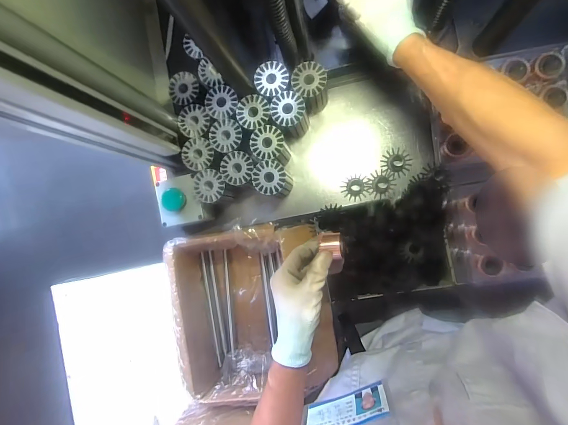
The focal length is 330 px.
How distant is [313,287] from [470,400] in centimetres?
19.6

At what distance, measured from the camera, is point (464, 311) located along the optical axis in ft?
2.12

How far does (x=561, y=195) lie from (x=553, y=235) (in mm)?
31

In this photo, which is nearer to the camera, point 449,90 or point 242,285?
point 449,90

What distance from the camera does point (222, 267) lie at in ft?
2.27

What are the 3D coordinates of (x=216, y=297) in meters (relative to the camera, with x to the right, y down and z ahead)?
(-0.140, 0.177, 0.688)

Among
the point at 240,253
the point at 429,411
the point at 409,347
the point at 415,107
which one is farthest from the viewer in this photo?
the point at 240,253

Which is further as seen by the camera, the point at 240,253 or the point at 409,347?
the point at 240,253

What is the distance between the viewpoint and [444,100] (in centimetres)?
37.1

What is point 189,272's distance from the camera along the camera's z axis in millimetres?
622

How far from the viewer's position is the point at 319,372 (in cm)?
56.7

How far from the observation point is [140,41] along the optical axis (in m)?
0.59

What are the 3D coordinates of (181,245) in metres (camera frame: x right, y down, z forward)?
(-0.184, 0.060, 0.591)

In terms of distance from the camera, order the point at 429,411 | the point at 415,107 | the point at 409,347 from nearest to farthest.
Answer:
1. the point at 429,411
2. the point at 409,347
3. the point at 415,107

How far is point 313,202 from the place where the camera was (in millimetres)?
564

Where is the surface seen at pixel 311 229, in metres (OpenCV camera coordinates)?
(0.050, 0.031, 0.596)

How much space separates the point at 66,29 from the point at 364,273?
556 mm

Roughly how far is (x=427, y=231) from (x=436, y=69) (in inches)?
10.09

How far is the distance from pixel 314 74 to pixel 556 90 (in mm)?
333

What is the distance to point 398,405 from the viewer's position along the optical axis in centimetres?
32.2

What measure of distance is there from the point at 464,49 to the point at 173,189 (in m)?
0.52

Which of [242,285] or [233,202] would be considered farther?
[242,285]

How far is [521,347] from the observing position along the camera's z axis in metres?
0.26
